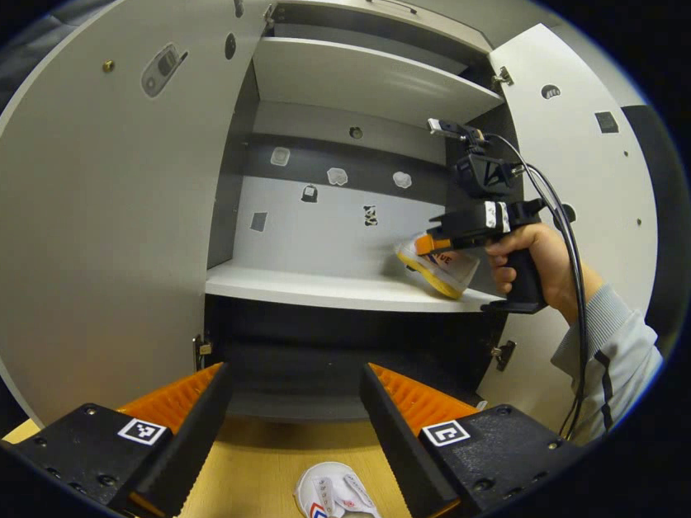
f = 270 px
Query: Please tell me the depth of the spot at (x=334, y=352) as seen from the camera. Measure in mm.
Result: Roughly 523 mm.
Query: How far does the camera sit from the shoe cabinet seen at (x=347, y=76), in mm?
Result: 405 mm or so.
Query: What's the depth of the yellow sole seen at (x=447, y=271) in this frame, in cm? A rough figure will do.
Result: It's roughly 37 cm from the lens.
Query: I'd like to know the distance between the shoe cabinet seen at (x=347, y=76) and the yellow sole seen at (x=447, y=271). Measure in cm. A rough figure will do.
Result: ~45 cm
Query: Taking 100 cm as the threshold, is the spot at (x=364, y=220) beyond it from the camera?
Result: No.
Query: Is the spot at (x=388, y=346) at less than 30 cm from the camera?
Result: No.
